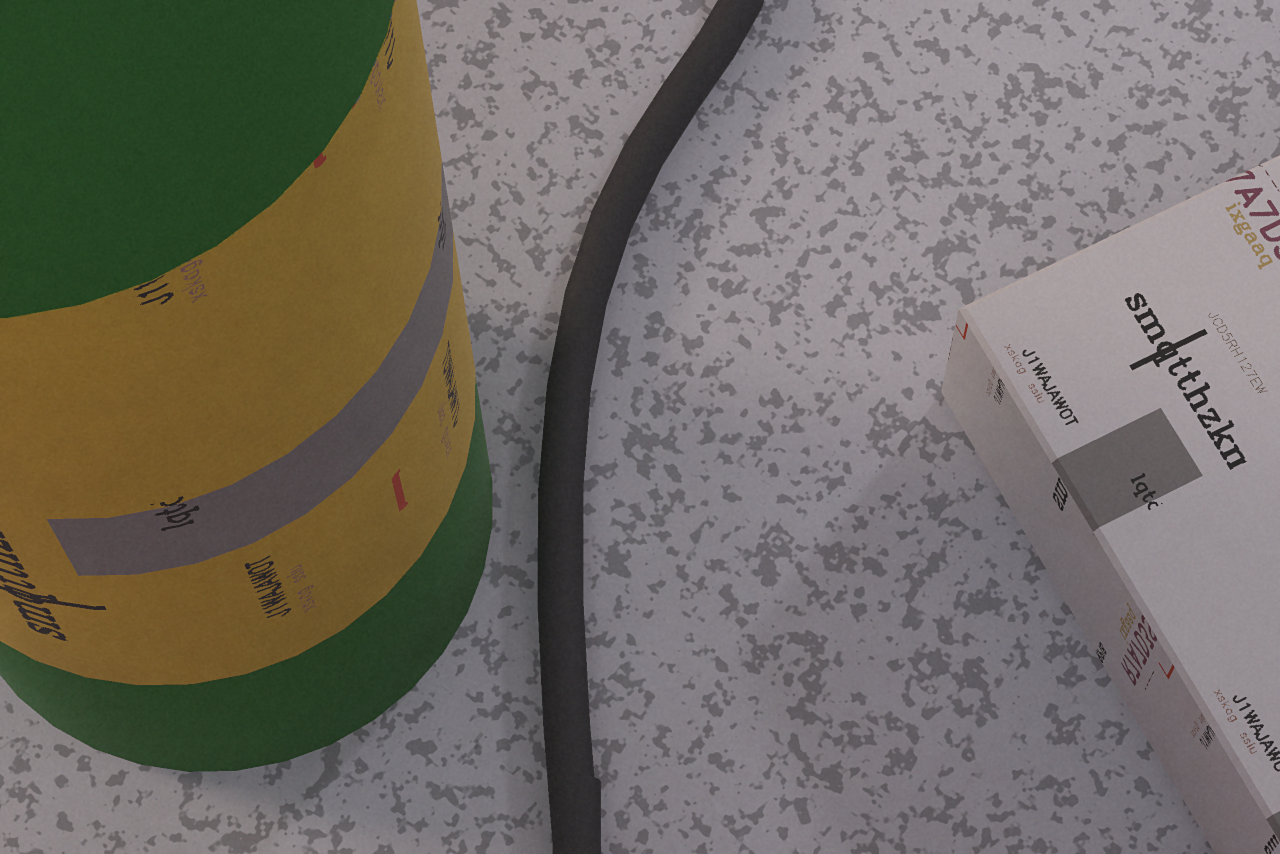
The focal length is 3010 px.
Q1. Give the range difference of point 784,62 relative to point 424,258. In m, please.
A1. 0.125m

Q2. 0.2m: is point 216,749 farther than that from the camera? Answer yes or no.
A2. yes

Q3. how far away is point 444,526 from the camera in this shot
In m, please.
A3. 0.381m

